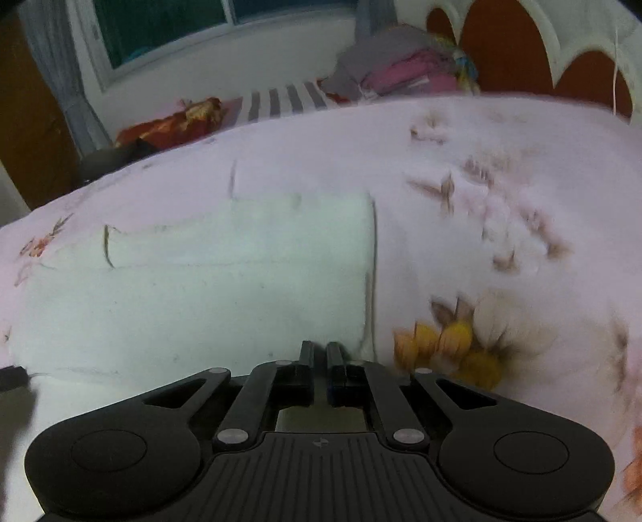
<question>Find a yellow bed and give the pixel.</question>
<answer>Not in this picture.</answer>
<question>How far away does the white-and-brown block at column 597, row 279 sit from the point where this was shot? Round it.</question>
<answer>White-and-brown block not found.</answer>
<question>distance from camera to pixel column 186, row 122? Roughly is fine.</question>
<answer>Roughly 984 mm.</answer>
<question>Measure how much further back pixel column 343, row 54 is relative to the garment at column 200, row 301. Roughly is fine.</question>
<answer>Roughly 1045 mm.</answer>
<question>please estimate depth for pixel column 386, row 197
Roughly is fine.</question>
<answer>Roughly 251 mm.</answer>
